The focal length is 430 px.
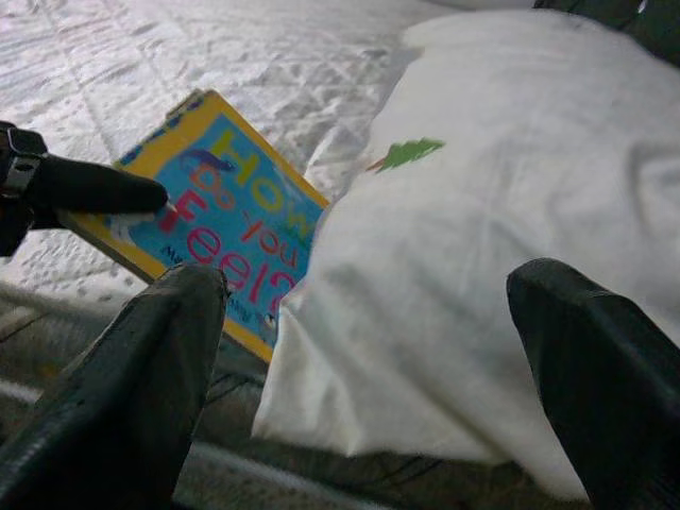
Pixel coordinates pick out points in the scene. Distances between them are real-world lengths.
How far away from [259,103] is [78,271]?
0.338 m

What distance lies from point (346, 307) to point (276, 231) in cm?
10.7

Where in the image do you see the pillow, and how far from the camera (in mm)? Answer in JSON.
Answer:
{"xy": [477, 235], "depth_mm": 231}

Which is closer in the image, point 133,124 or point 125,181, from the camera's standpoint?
point 125,181

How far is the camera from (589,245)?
0.216 meters

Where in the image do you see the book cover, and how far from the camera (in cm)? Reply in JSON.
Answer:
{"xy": [228, 228], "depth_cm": 29.9}

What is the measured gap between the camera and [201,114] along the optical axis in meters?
0.319

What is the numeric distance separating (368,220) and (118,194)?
0.138 m

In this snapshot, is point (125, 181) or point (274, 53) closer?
point (125, 181)

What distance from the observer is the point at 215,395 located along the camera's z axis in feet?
0.917

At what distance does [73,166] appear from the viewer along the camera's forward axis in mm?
207

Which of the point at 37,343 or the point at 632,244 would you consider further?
the point at 37,343

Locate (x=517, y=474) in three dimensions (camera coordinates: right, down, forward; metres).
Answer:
(0.101, 0.128, 0.248)

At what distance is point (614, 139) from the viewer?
0.246 metres

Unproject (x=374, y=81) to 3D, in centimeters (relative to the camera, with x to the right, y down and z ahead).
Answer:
(5.4, -27.5, 70.9)

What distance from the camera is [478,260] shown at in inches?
8.98

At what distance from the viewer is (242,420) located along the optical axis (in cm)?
27.9

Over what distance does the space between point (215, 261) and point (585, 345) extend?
239 mm

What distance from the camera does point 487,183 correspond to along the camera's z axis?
9.65 inches
